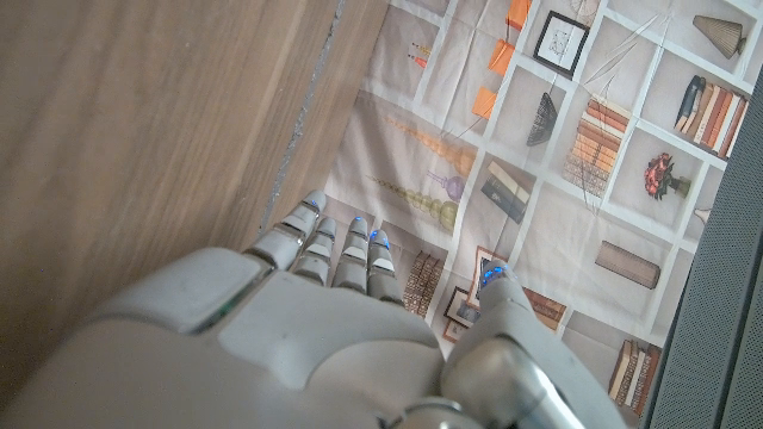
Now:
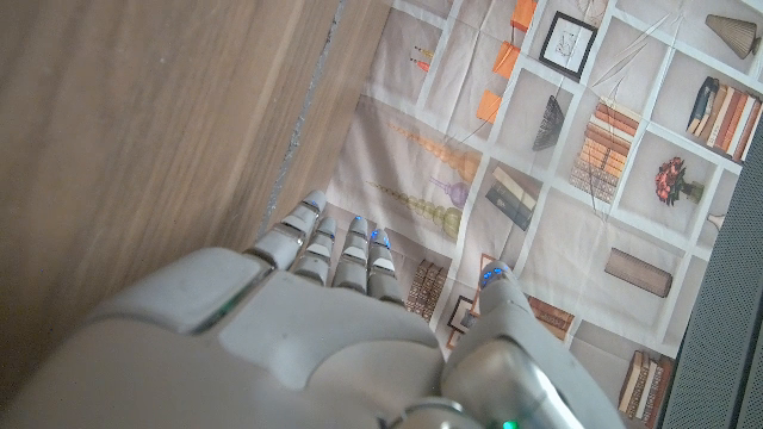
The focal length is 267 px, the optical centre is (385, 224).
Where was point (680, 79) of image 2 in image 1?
[668, 77]
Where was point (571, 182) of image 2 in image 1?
[564, 177]
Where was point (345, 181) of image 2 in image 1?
[344, 175]
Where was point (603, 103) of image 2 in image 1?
[595, 100]
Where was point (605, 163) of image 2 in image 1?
[596, 159]
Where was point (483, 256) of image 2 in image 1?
[478, 249]
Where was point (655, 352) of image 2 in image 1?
[643, 341]
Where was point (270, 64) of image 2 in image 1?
[277, 54]
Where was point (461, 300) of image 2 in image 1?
[457, 291]
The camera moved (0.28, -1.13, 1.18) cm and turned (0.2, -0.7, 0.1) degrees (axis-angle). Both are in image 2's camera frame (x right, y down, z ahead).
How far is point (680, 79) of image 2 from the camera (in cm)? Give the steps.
Same point in image 1: (668, 77)
Lens distortion: small, but non-square pixels can throw off triangulation
Depth ≈ 55.4 cm
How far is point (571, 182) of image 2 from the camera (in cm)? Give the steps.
Same point in image 1: (564, 177)
Lens distortion: small
With the camera's turn undone = (564, 177) rotated by (-0.2, 0.7, -0.1) degrees = (569, 177)
Disparity in y = 177 - 182 = -5 px, too small to triangulate
Depth ≈ 54.2 cm
